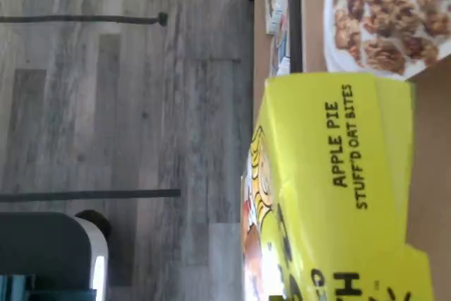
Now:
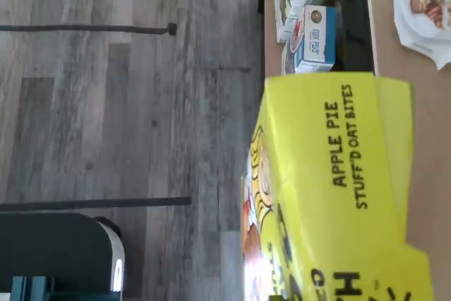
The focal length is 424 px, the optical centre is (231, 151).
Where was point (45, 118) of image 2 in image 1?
[38, 110]
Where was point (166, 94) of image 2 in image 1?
[157, 85]
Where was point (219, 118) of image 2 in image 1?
[208, 109]
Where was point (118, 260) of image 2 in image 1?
[99, 257]
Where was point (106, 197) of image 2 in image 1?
[98, 189]
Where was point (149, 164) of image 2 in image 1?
[139, 156]
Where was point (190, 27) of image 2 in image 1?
[181, 17]
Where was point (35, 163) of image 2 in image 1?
[29, 155]
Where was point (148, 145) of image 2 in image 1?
[138, 137]
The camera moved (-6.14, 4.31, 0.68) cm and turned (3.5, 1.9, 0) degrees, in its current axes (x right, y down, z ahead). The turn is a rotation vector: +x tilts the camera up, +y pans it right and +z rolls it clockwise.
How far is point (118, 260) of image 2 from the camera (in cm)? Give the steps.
Match in image 1: (99, 257)
Lens distortion: small
Corrected for the turn = (99, 257) rotated by (-3.5, -1.9, 0) degrees = (81, 286)
Disparity in x = 81 − 118 = -37 px
Pixels from centre = 81 − 231 = -150 px
Depth = (focal length × move right − pixels from centre × move ahead) / disparity = (424 × (-6.14) − (-150) × 0.68) / (-37) = (-2603.36 − (-102)) / (-37) = -2501.36 / (-37) = 67.6 cm
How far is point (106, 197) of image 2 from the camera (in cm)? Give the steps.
Match in image 1: (98, 189)
Lens distortion: small
Corrected for the turn = (98, 189) rotated by (-3.5, -1.9, 0) degrees = (81, 216)
Disparity in x = 81 − 106 = -25 px
Pixels from centre = 81 − 231 = -150 px
Depth = (focal length × move right − pixels from centre × move ahead) / disparity = (424 × (-6.14) − (-150) × 0.68) / (-25) = (-2603.36 − (-102)) / (-25) = -2501.36 / (-25) = 100.1 cm
